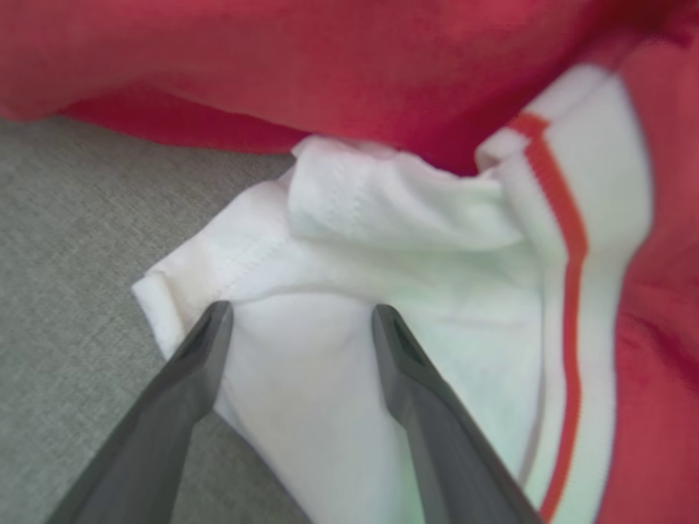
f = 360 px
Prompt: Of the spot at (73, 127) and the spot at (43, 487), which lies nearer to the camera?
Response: the spot at (43, 487)

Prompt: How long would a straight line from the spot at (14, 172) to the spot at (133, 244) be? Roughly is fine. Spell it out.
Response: two inches

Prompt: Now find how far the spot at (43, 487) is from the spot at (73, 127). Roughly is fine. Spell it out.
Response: four inches

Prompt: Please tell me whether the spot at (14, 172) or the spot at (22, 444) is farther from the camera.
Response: the spot at (14, 172)

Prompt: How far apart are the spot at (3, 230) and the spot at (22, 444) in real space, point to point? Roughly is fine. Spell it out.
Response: two inches

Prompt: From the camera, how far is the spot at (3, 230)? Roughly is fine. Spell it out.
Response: three inches

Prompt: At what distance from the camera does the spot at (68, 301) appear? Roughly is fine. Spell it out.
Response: three inches

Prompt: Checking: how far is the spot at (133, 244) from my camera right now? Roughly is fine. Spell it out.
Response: three inches

